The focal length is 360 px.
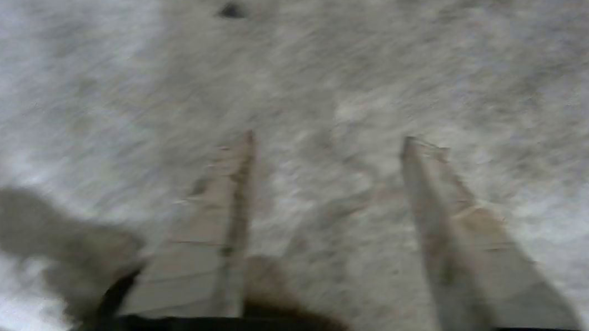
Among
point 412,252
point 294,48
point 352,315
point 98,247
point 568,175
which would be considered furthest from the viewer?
point 352,315

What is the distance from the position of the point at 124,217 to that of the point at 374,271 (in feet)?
0.888

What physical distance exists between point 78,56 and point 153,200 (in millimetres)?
146

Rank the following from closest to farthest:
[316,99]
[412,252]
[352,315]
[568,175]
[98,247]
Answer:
[316,99]
[568,175]
[412,252]
[98,247]
[352,315]

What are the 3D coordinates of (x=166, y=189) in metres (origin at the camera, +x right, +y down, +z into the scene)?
(-0.118, 0.022, 0.331)

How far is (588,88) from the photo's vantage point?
0.227 m

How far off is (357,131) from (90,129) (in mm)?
214

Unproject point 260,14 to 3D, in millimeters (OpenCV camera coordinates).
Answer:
(-20, -91, 217)

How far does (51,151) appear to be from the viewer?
31.3cm

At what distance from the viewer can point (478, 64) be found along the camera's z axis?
0.737 feet

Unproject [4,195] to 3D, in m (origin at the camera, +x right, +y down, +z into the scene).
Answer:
(-0.294, 0.031, 0.362)

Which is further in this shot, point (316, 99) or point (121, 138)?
point (121, 138)

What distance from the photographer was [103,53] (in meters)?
0.245

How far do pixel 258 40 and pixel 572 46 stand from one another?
0.191m

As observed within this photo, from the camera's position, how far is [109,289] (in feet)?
1.564

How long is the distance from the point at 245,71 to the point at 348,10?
0.078 meters

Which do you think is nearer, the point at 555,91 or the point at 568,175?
the point at 555,91

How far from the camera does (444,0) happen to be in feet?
0.661

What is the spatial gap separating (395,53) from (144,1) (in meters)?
0.158

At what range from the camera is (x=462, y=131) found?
259 mm

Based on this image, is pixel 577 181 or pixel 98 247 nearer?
pixel 577 181

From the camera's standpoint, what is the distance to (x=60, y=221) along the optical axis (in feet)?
1.256

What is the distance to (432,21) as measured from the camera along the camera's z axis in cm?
21.0
